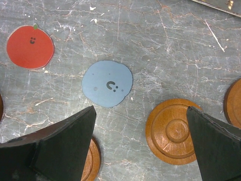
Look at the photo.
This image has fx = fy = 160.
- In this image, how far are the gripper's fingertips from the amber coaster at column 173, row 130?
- 14.6cm.
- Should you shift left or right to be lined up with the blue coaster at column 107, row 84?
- Left.
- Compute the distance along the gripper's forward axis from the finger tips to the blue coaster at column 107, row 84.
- 10.9cm.
